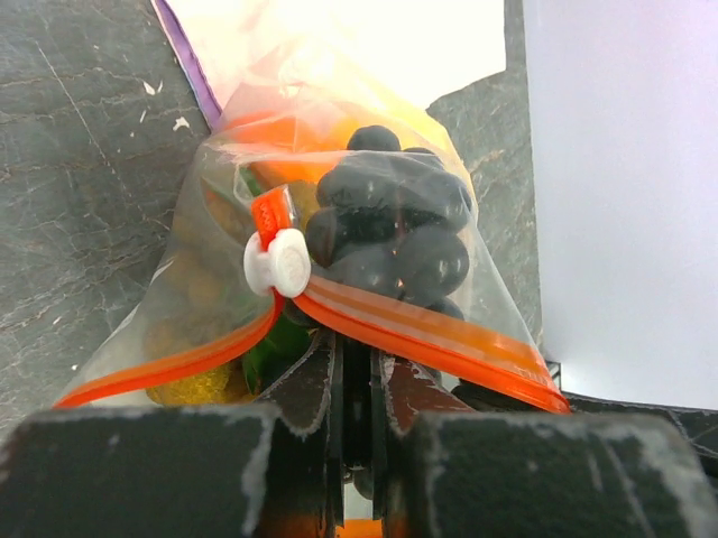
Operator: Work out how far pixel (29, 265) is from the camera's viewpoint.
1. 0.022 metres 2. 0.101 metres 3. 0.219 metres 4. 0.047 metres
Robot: 3.
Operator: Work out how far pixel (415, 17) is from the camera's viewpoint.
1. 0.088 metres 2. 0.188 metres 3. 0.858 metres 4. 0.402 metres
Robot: 4.
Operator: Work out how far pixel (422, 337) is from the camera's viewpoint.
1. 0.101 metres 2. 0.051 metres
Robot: 1.
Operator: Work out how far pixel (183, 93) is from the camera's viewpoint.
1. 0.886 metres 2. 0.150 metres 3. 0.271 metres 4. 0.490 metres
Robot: 3.
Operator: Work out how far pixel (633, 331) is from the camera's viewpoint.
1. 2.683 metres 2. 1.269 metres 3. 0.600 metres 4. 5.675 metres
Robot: 3.
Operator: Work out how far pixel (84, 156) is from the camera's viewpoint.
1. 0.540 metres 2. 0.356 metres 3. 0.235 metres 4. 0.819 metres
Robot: 3.
